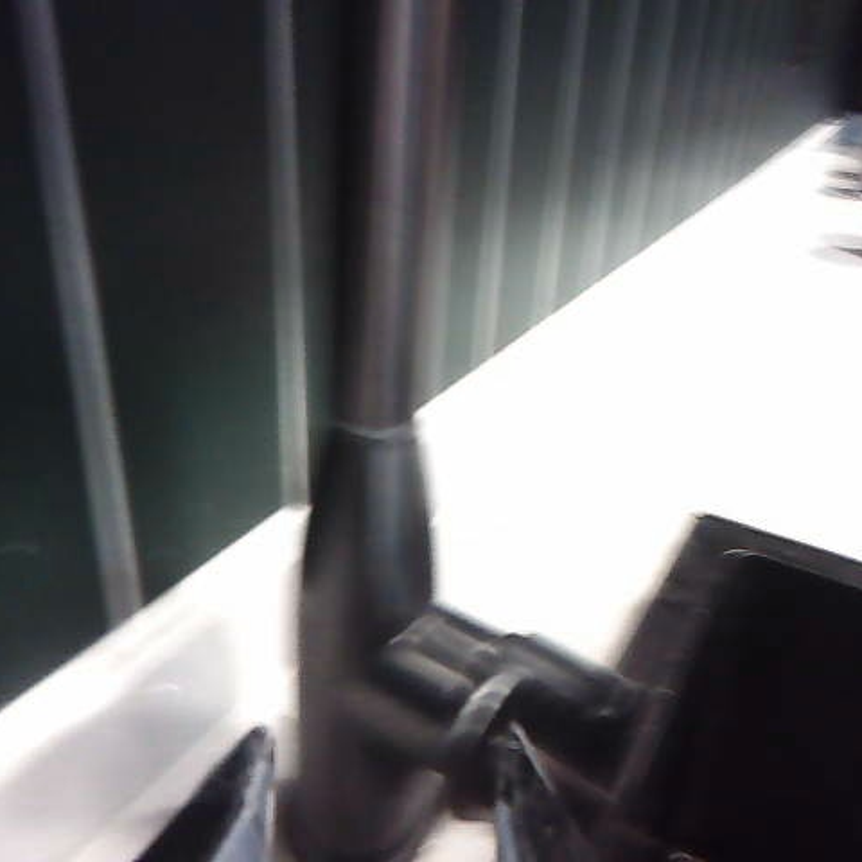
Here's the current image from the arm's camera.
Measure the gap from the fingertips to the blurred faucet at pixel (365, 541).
94mm

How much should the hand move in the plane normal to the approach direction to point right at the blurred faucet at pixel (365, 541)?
left 15mm / down 33mm

